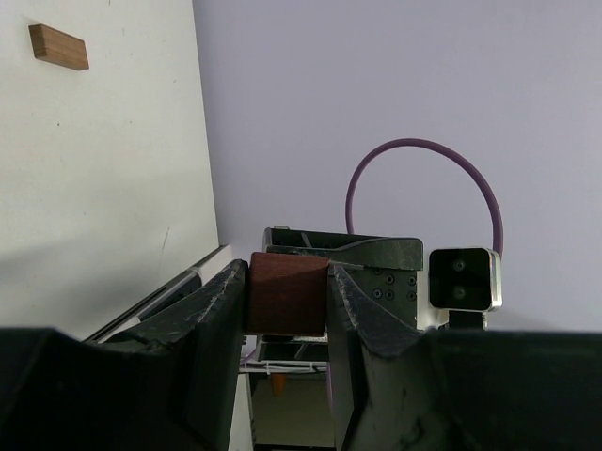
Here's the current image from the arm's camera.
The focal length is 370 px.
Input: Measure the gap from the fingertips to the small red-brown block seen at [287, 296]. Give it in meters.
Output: My estimate: 0.011 meters.
